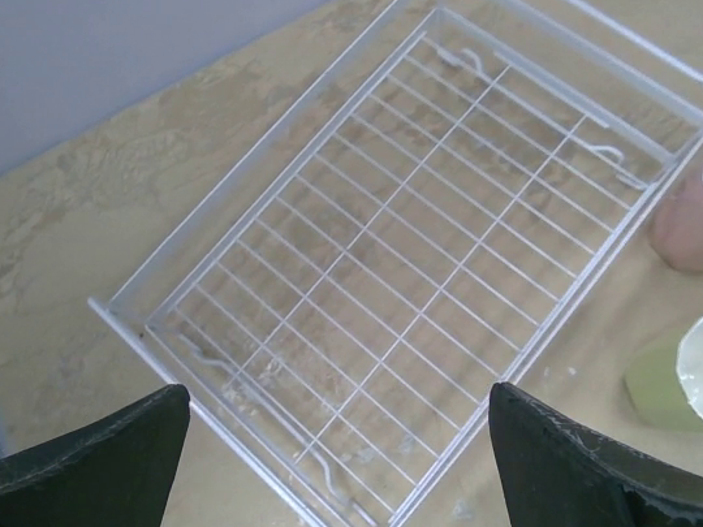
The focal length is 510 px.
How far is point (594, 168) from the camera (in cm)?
48.3
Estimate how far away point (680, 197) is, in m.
0.389
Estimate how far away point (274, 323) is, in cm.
47.3
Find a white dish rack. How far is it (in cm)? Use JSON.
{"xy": [404, 241], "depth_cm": 48.1}
